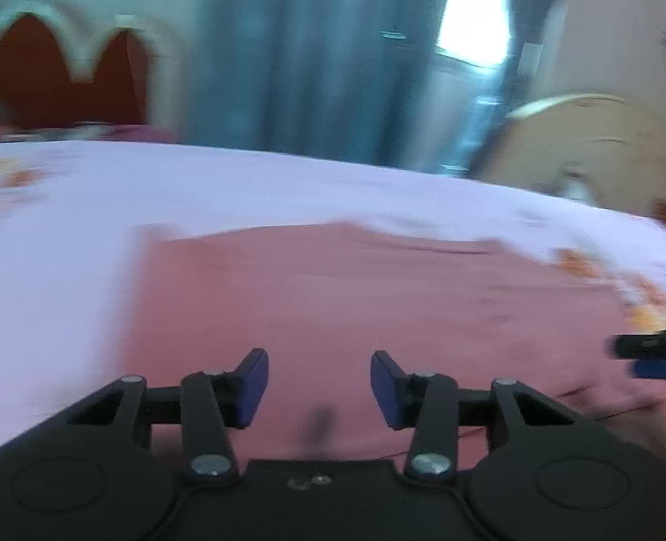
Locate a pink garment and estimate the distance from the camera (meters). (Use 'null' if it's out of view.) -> 356,300, 0.287 m
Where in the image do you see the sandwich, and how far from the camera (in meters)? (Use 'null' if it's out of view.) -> null
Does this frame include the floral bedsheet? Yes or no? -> yes
